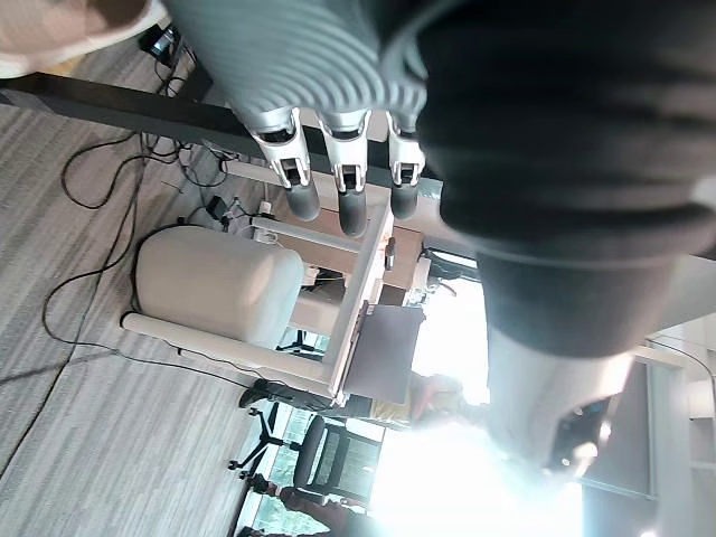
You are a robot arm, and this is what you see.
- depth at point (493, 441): 88 mm
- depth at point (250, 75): 75 mm
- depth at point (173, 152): 1028 mm
